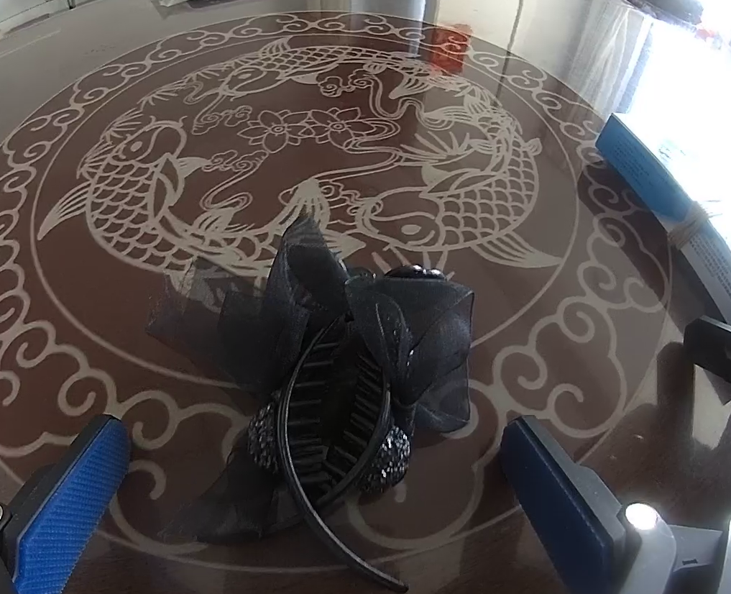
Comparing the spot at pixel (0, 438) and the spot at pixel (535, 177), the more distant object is the spot at pixel (535, 177).
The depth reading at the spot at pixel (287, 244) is 4 inches.
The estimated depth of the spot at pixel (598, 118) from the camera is 9 inches.
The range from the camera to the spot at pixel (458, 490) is 4 inches.
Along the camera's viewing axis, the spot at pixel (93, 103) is 8 inches out.
